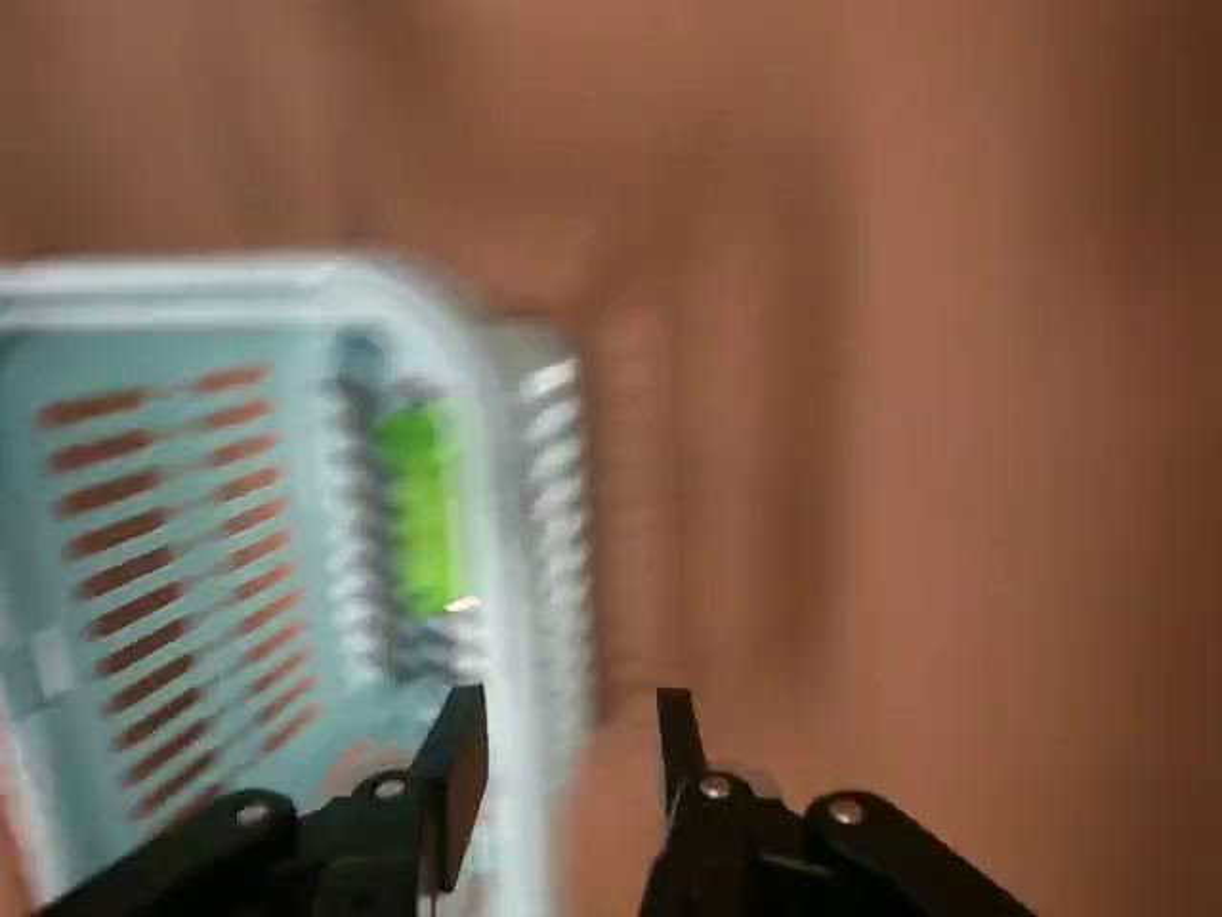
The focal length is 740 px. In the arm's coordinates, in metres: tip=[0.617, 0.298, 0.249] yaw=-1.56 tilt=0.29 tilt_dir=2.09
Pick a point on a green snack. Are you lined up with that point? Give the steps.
Green snack: at (417, 449)
Spot straight below the gripper: (715, 451)
Gap right in the image ~ -0.153 m
Gap up in the image ~ 0.002 m
Image right, in the arm's axes = (cos(yaw), sin(yaw)) = (cos(-1.56), sin(-1.56)) = (0.011, -1.000)
Image up, in the arm's axes = (-sin(yaw), cos(yaw)) = (1.000, 0.011)
Move = gap right * image right + gap up * image up = -0.153 * (0.011, -1.000) + 0.002 * (1.000, 0.011) = (0.000, 0.153) m
New position = tip + move = (0.617, 0.298) + (0.000, 0.153) = (0.617, 0.451) m
Distance to move = sqrt(0.000**2 + 0.153**2) = 0.153 m
Lined up (within 0.02 m)? 0.153 >= 0.02, so no
